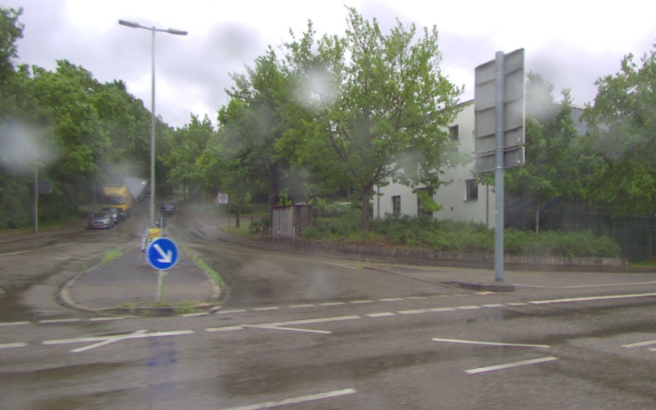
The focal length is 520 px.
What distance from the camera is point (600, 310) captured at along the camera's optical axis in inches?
374

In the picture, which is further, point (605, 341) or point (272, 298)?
point (272, 298)

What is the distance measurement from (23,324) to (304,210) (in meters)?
28.2

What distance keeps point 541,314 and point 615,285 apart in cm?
598

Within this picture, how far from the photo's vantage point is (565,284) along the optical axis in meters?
13.7

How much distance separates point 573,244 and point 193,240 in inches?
860

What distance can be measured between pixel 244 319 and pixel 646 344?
5765 millimetres

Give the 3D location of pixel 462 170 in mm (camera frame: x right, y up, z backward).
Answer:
(9020, 2226, -34724)

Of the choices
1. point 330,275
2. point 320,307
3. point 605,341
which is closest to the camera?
point 605,341

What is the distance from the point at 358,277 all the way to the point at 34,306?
27.0ft

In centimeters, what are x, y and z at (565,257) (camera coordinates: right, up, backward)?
(1186, -255, -2567)

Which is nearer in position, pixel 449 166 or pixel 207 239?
pixel 207 239

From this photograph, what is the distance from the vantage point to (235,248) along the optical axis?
10.3m

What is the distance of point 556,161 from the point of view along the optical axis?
2690 centimetres

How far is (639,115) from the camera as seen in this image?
29.4 m

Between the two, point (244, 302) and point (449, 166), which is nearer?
point (244, 302)

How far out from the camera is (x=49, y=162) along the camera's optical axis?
4179 cm

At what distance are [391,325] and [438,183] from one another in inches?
1187

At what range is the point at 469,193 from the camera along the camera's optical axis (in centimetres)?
3467

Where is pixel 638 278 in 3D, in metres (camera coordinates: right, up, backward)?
(9.33, -2.13, -15.39)

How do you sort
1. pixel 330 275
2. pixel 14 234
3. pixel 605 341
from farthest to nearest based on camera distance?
pixel 14 234
pixel 330 275
pixel 605 341

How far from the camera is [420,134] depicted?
109 ft

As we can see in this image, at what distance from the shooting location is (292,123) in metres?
31.7
